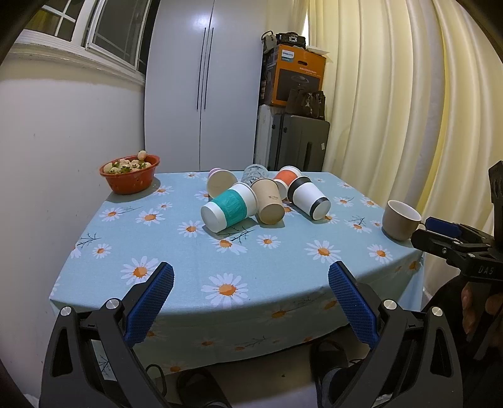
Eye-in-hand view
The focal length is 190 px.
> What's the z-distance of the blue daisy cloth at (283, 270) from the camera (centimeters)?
27.9 cm
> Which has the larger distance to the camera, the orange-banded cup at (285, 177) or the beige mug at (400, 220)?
the orange-banded cup
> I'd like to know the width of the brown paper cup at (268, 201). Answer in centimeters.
4.7 cm
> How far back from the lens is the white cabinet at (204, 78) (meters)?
1.325 m
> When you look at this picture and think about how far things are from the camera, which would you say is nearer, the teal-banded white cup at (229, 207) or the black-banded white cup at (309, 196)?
the teal-banded white cup
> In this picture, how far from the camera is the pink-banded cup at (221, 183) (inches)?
17.4 in
